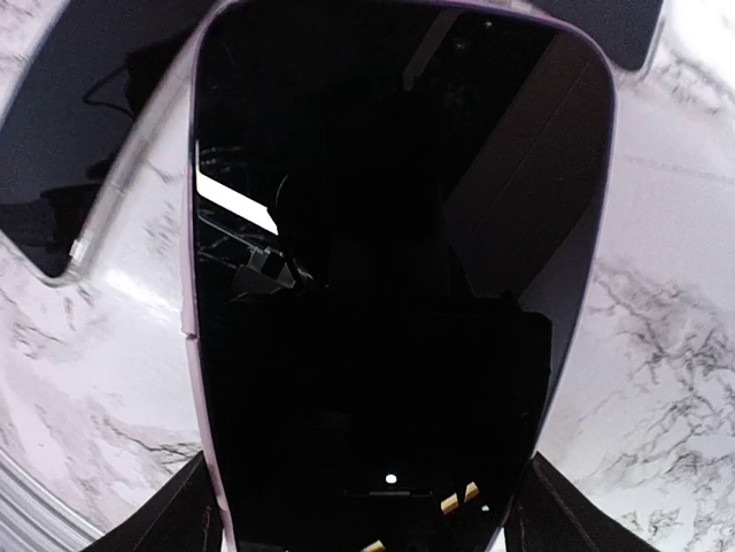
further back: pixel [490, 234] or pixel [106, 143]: pixel [106, 143]
